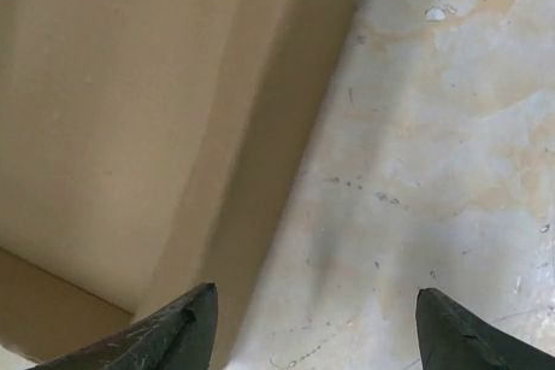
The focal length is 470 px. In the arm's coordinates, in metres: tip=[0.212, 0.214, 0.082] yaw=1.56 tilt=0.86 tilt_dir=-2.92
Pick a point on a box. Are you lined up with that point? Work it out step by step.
Box: at (133, 92)
Going straight down, the gripper lands at: (354, 278)
Error right in the image ≈ -0.112 m
Error up in the image ≈ 0.090 m
Image right, in the arm's axes = (cos(yaw), sin(yaw)) = (cos(1.56), sin(1.56)) = (0.011, 1.000)
Image up, in the arm's axes = (-sin(yaw), cos(yaw)) = (-1.000, 0.011)
Move = error right × image right + error up × image up = -0.112 × (0.011, 1.000) + 0.090 × (-1.000, 0.011) = (-0.091, -0.111) m
New position = tip + move = (0.212, 0.214) + (-0.091, -0.111) = (0.121, 0.103) m
Distance to move = √((-0.091)² + (-0.111)²) = 0.144 m
Lined up (within 0.02 m)? 0.144 ≥ 0.02, so no
